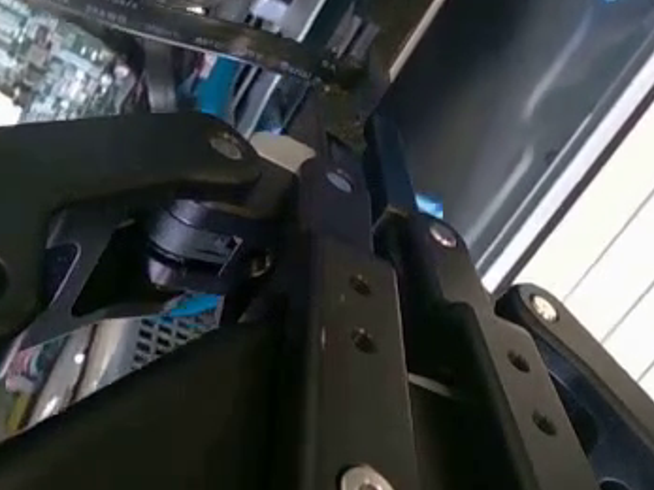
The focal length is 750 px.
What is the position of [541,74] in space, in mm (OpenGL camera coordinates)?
(62, 49, -210)

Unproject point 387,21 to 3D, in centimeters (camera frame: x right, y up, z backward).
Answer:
(1.4, 5.1, -16.7)

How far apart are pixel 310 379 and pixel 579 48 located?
158mm

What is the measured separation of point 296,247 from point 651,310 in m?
0.37

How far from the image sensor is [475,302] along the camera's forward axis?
10.9 cm

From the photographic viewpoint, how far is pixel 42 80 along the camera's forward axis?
296 millimetres

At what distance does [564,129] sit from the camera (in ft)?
0.62

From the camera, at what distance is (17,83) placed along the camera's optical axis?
29.5 cm

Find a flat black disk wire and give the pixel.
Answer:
[172,19]

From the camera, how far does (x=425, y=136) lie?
255mm

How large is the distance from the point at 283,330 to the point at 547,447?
0.03m

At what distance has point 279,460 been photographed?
7.1 centimetres

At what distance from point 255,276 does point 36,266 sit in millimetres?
43

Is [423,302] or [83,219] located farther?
[423,302]

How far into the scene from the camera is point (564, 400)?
0.356ft

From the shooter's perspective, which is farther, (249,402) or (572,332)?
(572,332)

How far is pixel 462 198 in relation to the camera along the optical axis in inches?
8.63

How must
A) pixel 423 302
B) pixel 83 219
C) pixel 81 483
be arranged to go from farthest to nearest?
pixel 423 302
pixel 83 219
pixel 81 483
